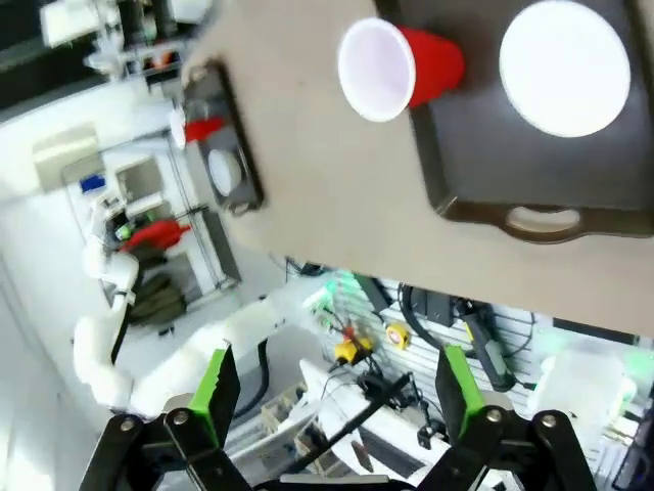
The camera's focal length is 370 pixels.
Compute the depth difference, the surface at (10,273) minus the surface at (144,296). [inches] -37.0
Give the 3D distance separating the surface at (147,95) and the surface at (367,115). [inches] 142.6
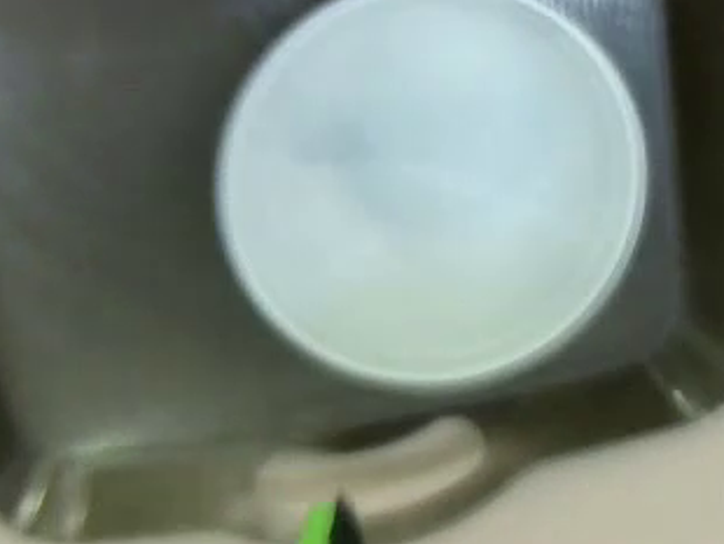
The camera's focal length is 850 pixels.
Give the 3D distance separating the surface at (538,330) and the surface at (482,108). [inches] 3.4
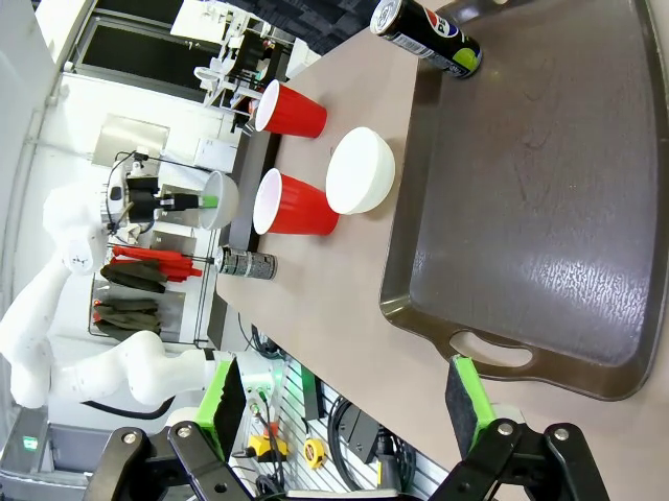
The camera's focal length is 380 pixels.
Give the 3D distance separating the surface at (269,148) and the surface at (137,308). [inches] 134.1
